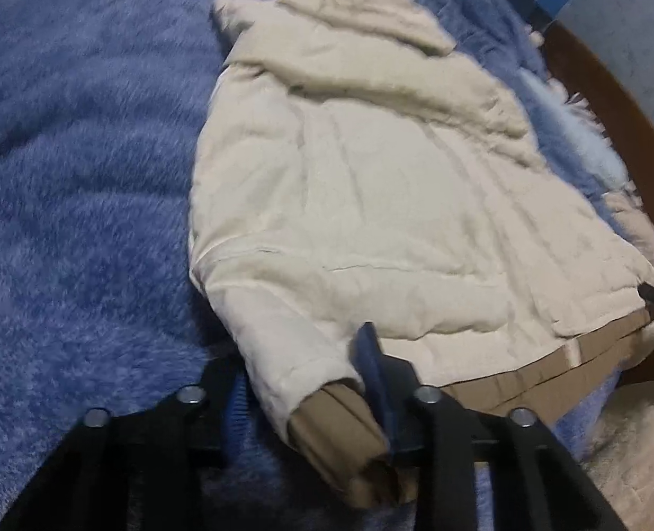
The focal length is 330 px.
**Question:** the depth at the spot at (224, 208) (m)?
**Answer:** 0.150 metres

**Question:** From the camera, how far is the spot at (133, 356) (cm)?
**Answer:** 12.3 centimetres

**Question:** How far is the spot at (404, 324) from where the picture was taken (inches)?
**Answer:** 6.2 inches

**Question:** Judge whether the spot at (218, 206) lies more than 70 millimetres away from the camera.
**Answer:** yep

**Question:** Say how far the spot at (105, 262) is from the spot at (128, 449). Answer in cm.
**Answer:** 10.6 centimetres

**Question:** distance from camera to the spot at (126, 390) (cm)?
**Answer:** 11.3 centimetres

